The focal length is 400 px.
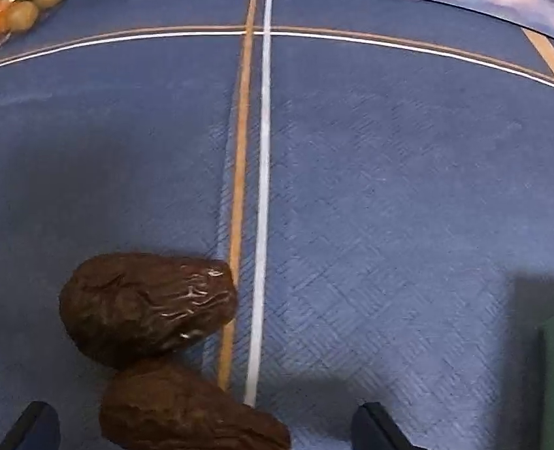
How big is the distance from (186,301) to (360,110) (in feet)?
0.39

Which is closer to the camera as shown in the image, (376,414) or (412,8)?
(376,414)

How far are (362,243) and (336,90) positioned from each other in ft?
0.26

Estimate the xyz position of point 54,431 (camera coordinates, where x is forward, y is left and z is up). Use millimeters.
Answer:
(86, 59, -55)

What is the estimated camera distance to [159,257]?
12.2cm

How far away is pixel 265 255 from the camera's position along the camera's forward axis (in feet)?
0.46

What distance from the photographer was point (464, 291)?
0.14 meters

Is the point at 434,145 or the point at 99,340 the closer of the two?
the point at 99,340

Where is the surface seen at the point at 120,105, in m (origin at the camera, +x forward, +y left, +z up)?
(0.179, 0.073, 0.061)

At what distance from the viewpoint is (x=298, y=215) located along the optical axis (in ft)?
0.49

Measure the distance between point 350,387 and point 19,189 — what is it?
0.533ft

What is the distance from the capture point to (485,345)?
12.7cm

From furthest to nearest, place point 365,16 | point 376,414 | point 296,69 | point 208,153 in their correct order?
point 365,16 → point 296,69 → point 208,153 → point 376,414

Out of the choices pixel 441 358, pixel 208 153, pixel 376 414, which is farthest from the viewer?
pixel 208 153

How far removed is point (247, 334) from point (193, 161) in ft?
0.24

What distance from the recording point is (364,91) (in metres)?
0.18

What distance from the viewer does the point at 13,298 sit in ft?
0.43

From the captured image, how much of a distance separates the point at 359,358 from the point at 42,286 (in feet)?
0.40

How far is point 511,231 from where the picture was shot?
0.488 ft

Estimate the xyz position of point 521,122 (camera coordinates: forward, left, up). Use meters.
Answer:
(0.180, -0.130, 0.059)

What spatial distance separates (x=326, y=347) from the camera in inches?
4.99

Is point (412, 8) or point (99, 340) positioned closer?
point (99, 340)

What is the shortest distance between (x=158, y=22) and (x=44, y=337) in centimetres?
19.2
